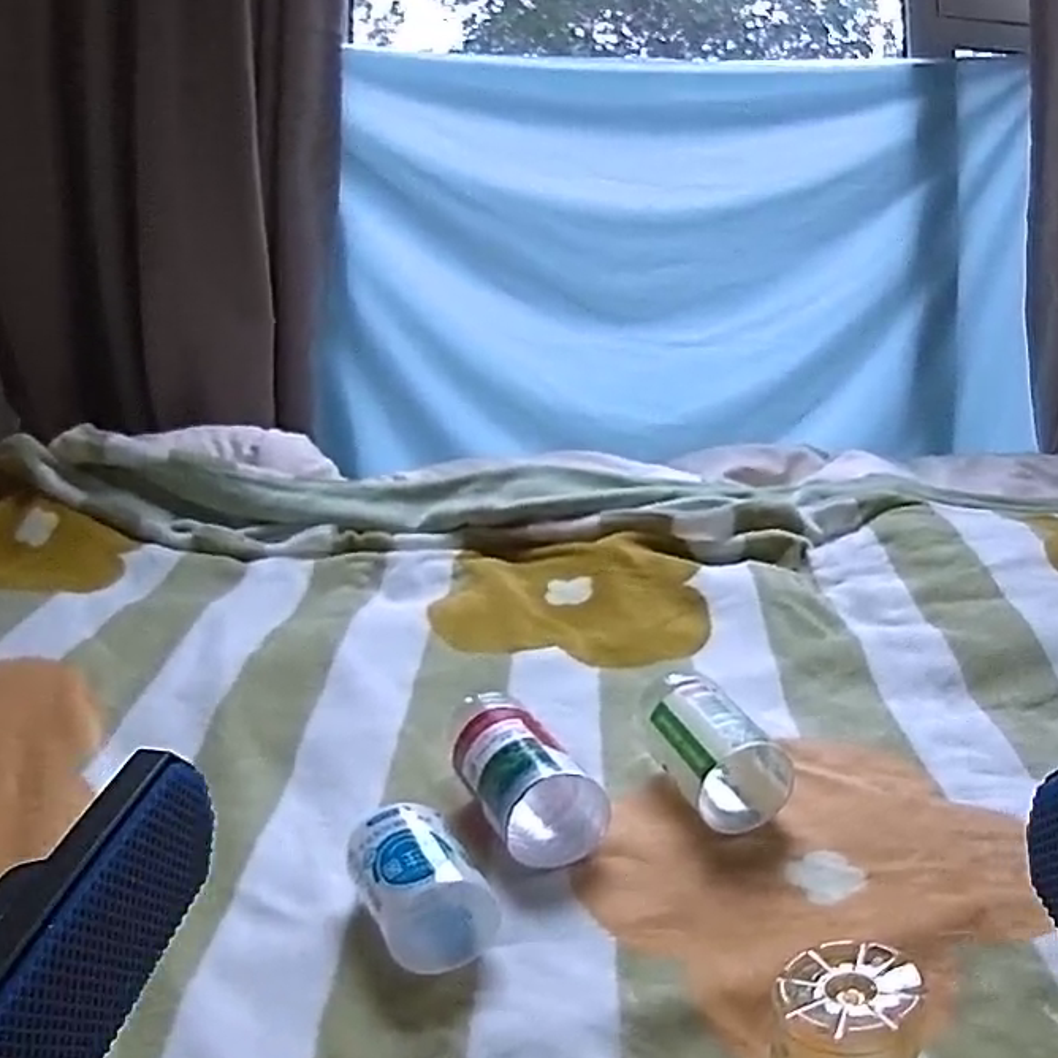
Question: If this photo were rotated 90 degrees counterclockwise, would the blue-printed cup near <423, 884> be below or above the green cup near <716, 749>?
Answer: below

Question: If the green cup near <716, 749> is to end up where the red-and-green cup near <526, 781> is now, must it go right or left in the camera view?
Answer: left

